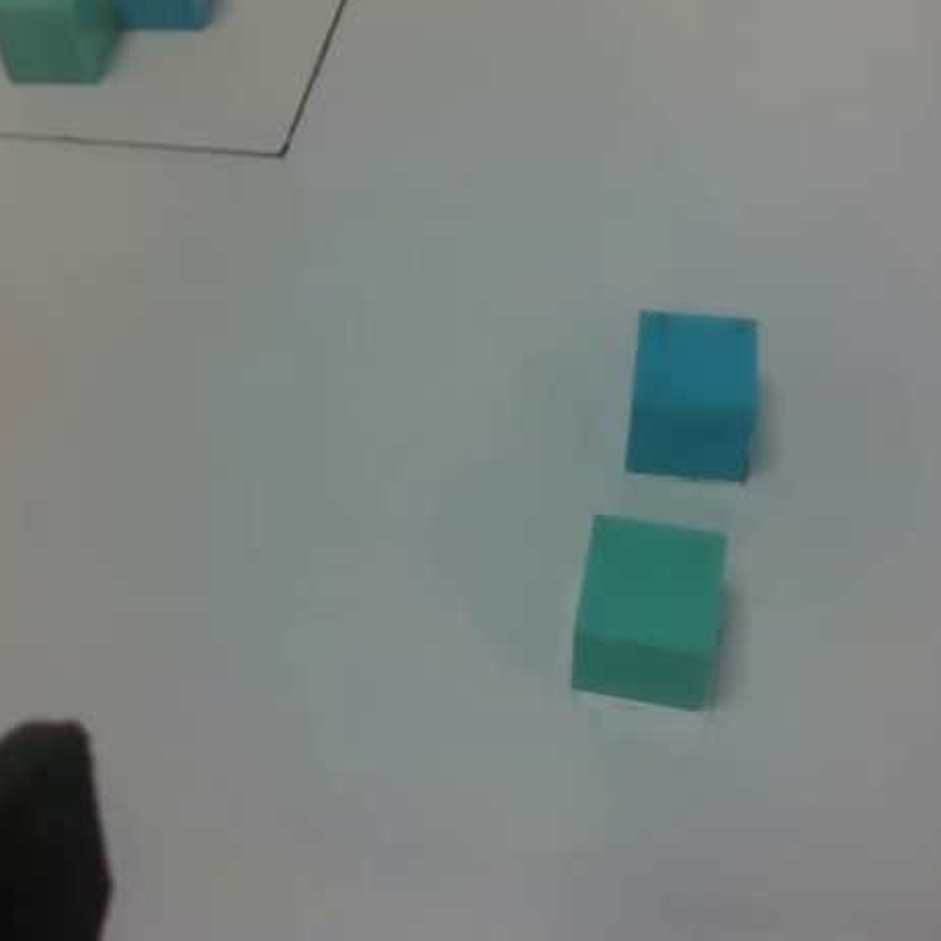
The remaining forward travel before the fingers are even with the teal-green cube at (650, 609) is 8 inches.
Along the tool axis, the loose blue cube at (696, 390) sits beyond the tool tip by 11 inches.
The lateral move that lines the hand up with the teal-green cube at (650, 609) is 2 inches to the right.
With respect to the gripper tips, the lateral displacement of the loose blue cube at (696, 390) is 3 inches to the right.
